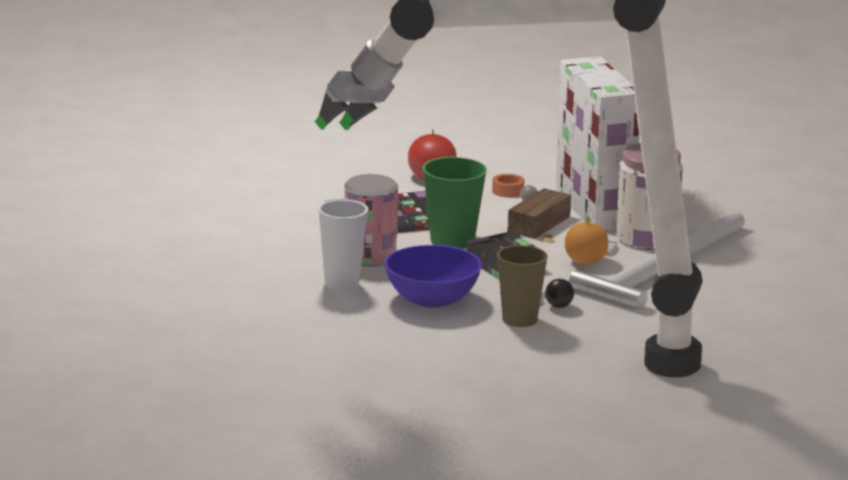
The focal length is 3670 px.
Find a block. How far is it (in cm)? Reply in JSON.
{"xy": [539, 213], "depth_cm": 509.6}
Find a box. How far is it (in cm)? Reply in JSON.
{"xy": [593, 136], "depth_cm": 509.6}
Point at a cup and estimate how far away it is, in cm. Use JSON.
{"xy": [453, 199], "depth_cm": 502.1}
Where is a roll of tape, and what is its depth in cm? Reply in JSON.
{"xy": [507, 185], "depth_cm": 523.3}
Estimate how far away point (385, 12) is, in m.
5.97
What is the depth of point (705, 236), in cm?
507.1
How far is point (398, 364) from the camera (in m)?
4.71
